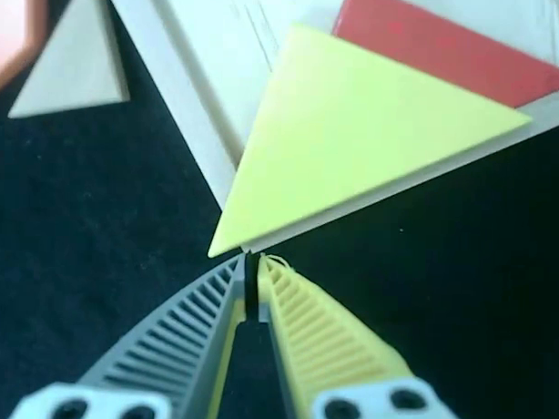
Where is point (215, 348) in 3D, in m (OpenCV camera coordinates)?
(-0.014, 0.031, 0.092)

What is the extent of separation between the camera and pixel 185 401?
7.4cm

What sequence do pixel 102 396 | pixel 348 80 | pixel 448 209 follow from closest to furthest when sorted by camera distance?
pixel 102 396
pixel 348 80
pixel 448 209

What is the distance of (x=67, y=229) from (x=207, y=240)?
0.046 m

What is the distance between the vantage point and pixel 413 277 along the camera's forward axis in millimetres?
140

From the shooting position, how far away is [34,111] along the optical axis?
0.386 feet

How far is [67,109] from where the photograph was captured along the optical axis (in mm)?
126

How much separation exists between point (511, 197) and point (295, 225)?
69mm

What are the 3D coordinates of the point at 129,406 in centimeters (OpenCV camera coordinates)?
(-2.5, 3.2, 6.9)

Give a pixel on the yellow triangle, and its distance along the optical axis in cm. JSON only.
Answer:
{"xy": [354, 145], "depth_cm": 11.4}

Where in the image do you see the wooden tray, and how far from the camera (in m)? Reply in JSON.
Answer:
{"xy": [186, 109], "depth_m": 0.119}

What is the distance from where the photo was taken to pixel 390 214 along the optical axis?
134mm

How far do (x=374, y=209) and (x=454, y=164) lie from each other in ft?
0.089

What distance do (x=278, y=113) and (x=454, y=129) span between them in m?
0.048

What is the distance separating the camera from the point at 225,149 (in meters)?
0.122

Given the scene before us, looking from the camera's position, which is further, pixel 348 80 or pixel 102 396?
pixel 348 80

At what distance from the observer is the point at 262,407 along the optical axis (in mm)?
154

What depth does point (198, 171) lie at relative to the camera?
131 mm

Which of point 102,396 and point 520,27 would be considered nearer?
point 102,396
